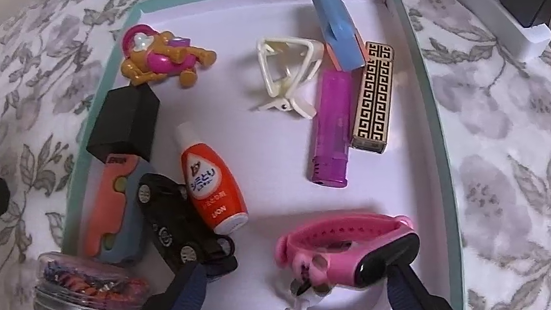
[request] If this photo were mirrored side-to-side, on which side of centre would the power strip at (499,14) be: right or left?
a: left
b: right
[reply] a: left
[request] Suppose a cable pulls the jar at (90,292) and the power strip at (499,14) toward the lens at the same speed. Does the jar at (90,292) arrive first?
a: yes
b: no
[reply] a: yes
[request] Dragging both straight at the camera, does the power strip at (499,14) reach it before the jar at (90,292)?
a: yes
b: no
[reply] b: no
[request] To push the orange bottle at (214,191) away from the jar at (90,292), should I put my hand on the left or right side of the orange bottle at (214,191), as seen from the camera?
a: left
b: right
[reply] a: left
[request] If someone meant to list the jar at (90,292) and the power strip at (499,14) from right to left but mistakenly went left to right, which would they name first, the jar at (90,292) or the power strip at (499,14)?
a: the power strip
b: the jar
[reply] b: the jar
